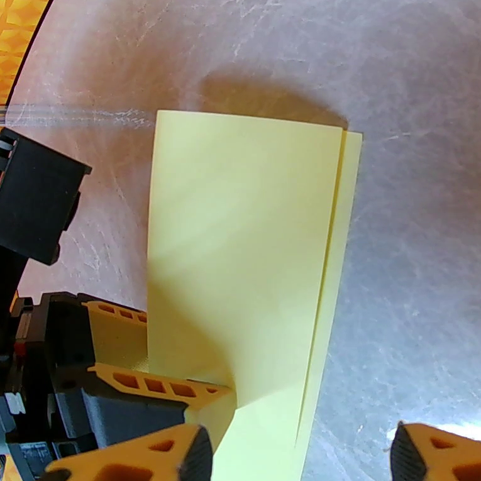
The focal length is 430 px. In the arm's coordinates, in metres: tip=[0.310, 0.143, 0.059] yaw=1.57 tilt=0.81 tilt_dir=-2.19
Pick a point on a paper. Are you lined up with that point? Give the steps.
Paper: pixel (243, 227)
Where the gripper would land, going straight down: (404, 363)
Error right in the image ≈ -0.063 m
Error up in the image ≈ 0.043 m
Image right, in the arm's axes = (cos(yaw), sin(yaw)) = (cos(1.57), sin(1.57)) = (0.001, 1.000)
Image up, in the arm's axes = (-sin(yaw), cos(yaw)) = (-1.000, 0.001)
Move = error right × image right + error up × image up = -0.063 × (0.001, 1.000) + 0.043 × (-1.000, 0.001) = (-0.043, -0.063) m
Target = tip + move = (0.310, 0.143) + (-0.043, -0.063) = (0.267, 0.080) m
Distance to move = √((-0.043)² + (-0.063)²) = 0.076 m
Lined up (within 0.02 m)? 0.076 ≥ 0.02, so no
